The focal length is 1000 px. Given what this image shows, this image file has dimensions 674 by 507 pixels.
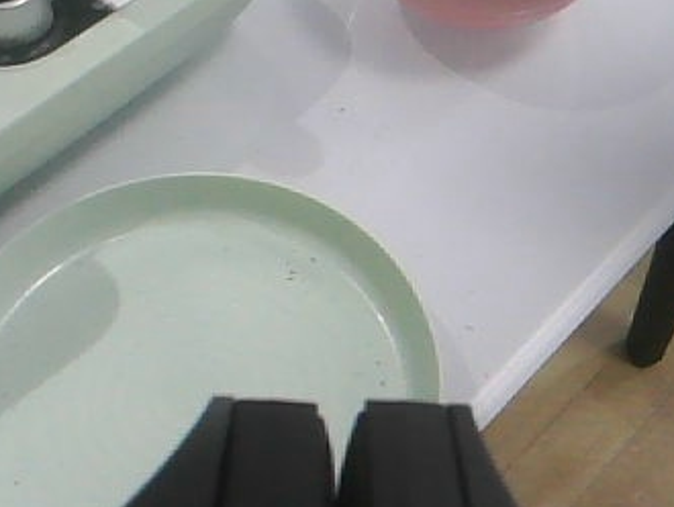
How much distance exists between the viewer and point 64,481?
1.161 ft

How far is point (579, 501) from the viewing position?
123.8 centimetres

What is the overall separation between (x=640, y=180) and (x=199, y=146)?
19.9cm

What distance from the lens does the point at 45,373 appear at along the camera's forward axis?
377mm

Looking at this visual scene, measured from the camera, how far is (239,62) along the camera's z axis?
19.04 inches

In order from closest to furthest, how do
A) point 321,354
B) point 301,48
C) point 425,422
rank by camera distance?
1. point 425,422
2. point 321,354
3. point 301,48

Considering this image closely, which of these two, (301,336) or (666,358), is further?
(666,358)

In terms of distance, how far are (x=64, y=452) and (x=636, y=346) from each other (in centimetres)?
106.4

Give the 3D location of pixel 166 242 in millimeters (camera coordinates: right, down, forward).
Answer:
(-70, -5, 413)

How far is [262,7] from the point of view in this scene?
507mm

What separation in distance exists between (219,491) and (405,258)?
0.330 metres

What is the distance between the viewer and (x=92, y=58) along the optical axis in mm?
399

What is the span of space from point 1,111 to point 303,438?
310mm

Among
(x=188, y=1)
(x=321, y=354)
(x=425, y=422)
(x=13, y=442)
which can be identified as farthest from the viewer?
(x=188, y=1)

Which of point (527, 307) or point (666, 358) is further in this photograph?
point (666, 358)

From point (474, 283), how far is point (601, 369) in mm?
985

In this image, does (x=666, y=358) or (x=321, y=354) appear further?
(x=666, y=358)

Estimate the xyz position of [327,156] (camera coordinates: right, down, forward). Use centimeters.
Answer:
(-0.4, -4.4, 45.2)

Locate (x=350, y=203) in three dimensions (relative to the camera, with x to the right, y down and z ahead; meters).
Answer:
(0.006, -0.022, 0.436)

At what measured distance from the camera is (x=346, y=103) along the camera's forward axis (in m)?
0.471

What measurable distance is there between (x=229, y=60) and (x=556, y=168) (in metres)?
0.164

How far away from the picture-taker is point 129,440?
364 millimetres

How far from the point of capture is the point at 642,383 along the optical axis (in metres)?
1.333
